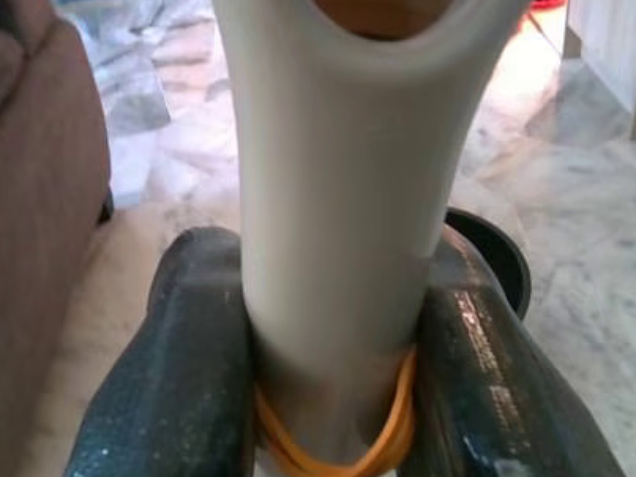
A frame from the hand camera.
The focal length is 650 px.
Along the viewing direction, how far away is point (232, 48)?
6.0 centimetres.
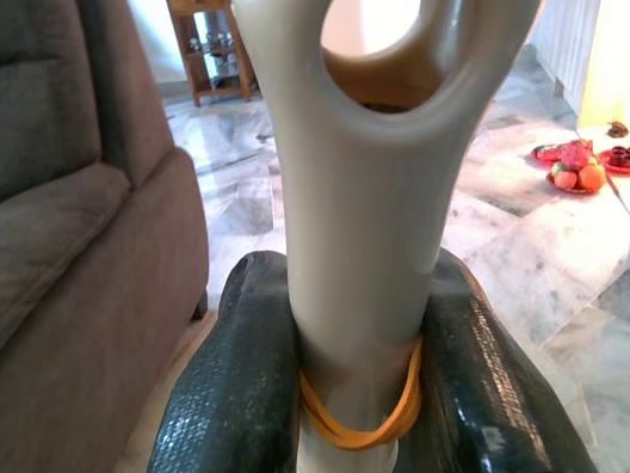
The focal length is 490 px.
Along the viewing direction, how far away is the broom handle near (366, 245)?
6.0 centimetres.
